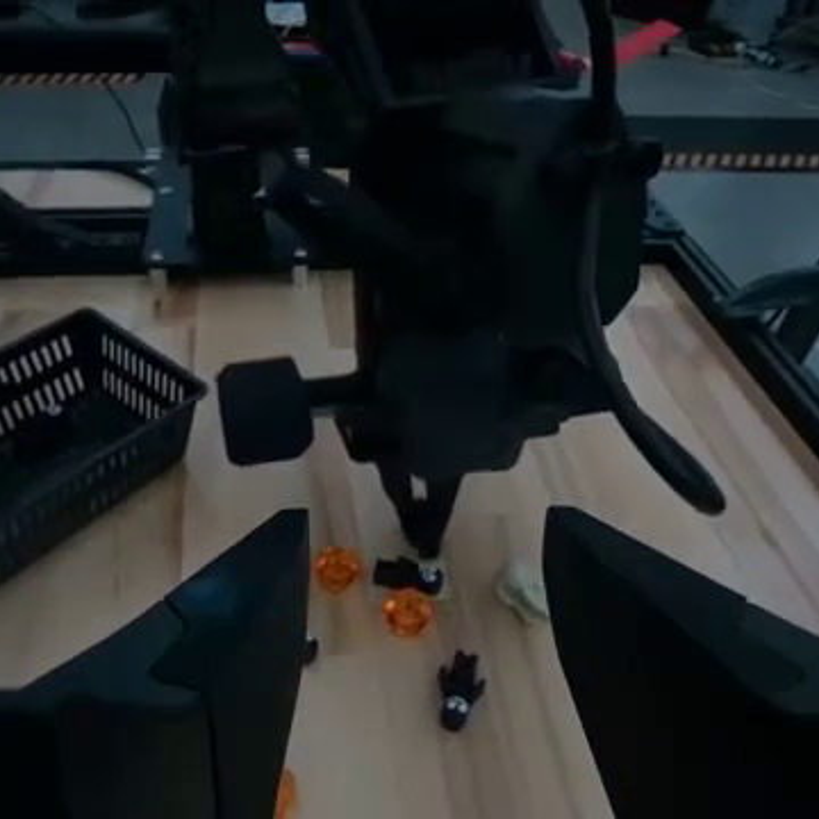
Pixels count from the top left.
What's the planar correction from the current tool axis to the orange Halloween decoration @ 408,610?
Shift 0.6 in to the right and 6.3 in down.

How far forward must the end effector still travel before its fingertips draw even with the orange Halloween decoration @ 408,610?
About 8.3 in, forward only.

